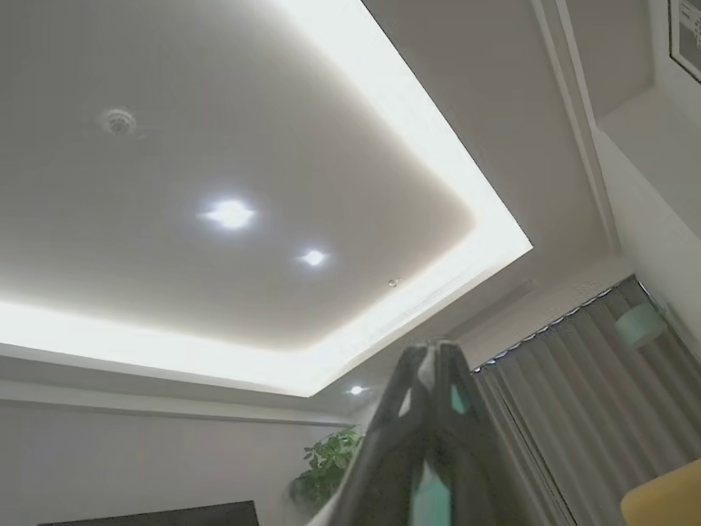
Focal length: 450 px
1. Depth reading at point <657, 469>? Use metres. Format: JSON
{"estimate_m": 2.70}
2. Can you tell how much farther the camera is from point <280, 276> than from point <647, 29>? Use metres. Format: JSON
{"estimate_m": 1.20}
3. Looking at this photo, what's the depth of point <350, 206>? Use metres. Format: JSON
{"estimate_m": 2.50}
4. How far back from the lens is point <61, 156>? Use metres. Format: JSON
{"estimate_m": 1.92}
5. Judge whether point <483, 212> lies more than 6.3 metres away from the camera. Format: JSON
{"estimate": false}
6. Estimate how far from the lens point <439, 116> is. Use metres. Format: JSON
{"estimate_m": 2.16}
